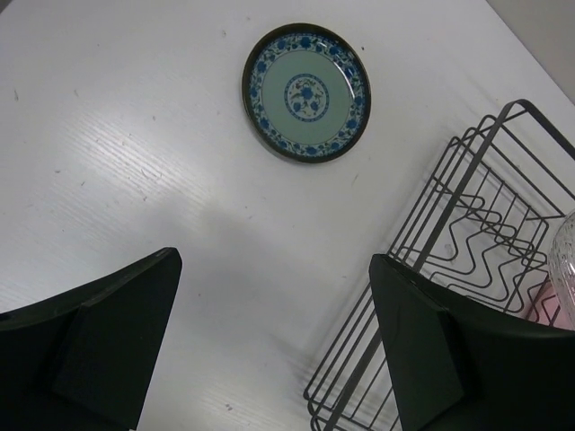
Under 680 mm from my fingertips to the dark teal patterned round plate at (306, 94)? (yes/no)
yes
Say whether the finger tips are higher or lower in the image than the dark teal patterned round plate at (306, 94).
lower
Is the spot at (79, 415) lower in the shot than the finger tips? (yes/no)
yes
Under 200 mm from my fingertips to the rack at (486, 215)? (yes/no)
no
